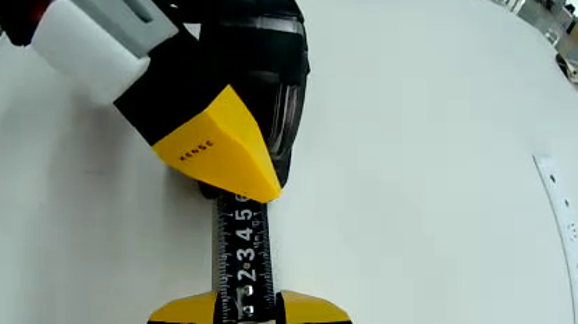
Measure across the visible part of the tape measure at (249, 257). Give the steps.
Real span ≈ 2.3 cm
Opposite edges: (217, 259), (270, 256)
Apparent span = √((270 - 217)² + (259 - 256)²) = 53 px
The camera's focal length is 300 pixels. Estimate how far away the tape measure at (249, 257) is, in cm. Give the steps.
Depth = focal length × real span / apparent span = 300 × 2.3 / 53 = 13.0 cm
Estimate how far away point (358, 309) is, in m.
0.125
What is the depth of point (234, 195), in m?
0.138
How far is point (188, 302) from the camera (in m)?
0.092
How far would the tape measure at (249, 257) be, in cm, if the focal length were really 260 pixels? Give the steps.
Depth = focal length × real span / apparent span = 260 × 2.3 / 53 = 11.3 cm
